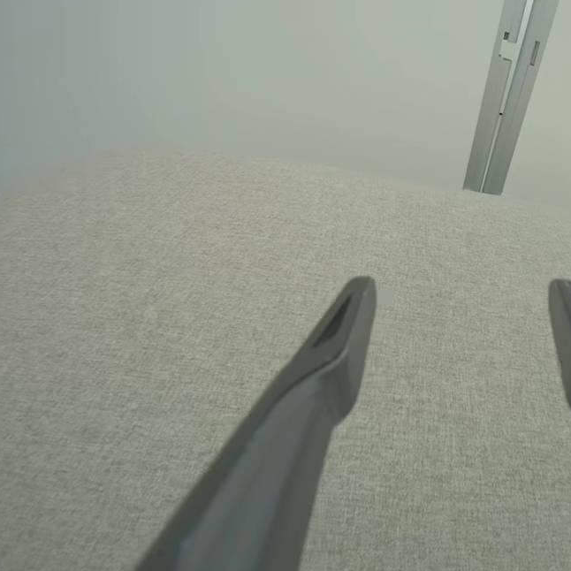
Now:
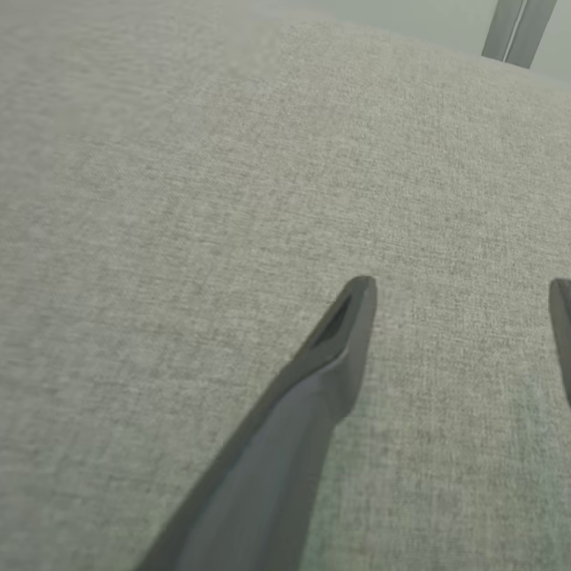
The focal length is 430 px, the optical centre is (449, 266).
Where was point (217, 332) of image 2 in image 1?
hidden
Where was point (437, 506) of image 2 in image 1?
[427, 432]
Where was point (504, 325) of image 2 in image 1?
[464, 351]
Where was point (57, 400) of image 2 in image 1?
[244, 387]
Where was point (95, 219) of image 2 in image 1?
[244, 307]
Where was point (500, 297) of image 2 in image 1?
[462, 337]
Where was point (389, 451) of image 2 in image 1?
[402, 408]
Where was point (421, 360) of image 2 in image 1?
[417, 368]
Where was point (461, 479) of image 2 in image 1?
[439, 421]
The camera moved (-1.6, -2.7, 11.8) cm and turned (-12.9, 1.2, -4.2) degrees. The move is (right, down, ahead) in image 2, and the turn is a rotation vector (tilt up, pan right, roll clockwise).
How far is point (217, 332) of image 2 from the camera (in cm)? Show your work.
Match in image 1: hidden, so can't triangulate
Depth by eye ≈ 11.5 cm
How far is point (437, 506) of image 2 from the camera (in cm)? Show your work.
Match in image 1: (427, 432)
Lens distortion: small
With the camera's turn undone = (427, 432) rotated by (12.9, -1.2, 4.2) degrees = (411, 326)
Shift in y = 326 − 506 = -180 px
Pixels from centre = 326 − 266 = 60 px
Depth = (focal length × move down − pixels from centre × move ahead) ÷ shift = (430 × (-2.7) − 60 × 11.8) ÷ (-180) = (-1161 − 708) ÷ (-180) = -1869 ÷ (-180) = 10.4 cm
